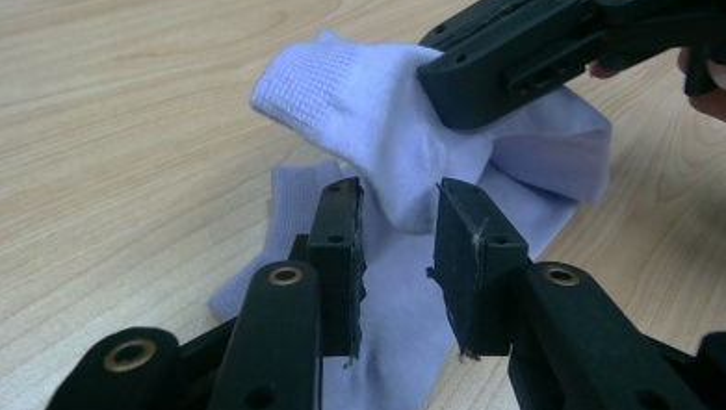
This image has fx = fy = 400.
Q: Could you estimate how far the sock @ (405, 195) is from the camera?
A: About 10.9 cm.
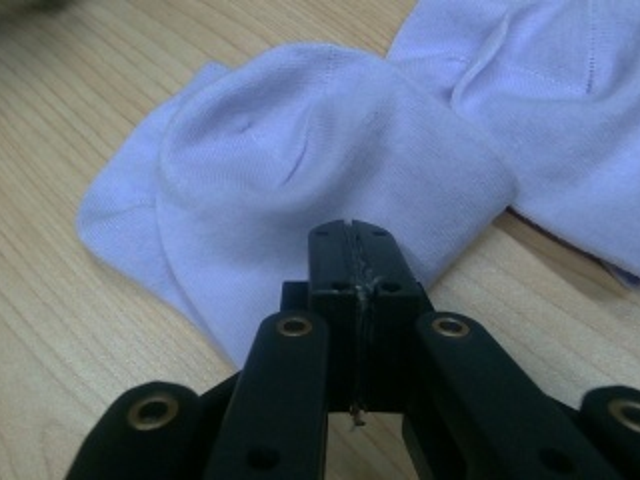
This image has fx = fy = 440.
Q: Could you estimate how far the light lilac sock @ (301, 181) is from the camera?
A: About 9.9 cm.
